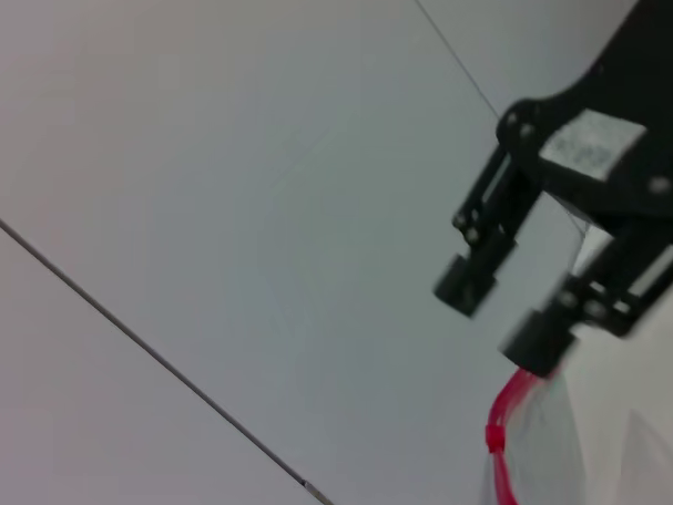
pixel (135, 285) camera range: 16 inches
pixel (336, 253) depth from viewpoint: 20 inches
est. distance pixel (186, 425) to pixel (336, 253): 7 inches
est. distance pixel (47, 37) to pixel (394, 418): 14 inches
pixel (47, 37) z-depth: 15 inches
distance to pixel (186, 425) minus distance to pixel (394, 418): -4 inches
